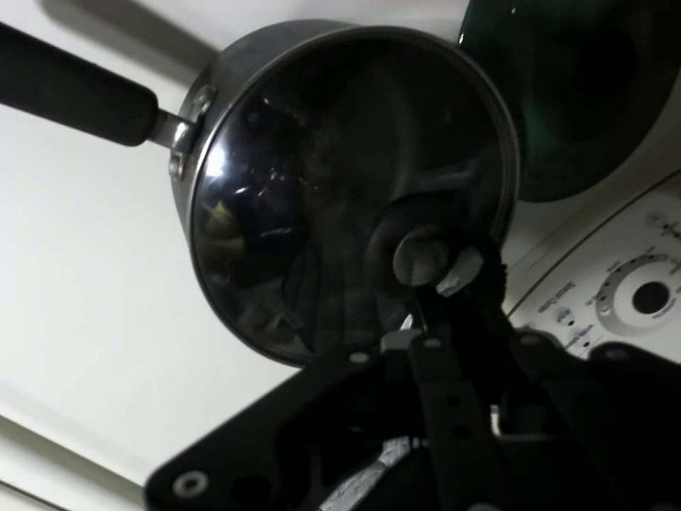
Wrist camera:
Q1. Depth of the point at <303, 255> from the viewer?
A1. 11.1 inches

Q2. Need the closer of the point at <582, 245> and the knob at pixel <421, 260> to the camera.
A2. the knob at pixel <421, 260>

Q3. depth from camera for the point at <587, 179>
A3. 19.1 inches

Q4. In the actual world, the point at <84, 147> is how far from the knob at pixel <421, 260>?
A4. 9.8 inches

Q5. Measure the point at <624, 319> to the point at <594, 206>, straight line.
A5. 4.5 inches

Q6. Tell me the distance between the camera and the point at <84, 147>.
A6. 12.8 inches

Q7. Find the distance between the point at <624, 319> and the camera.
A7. 18.3 inches

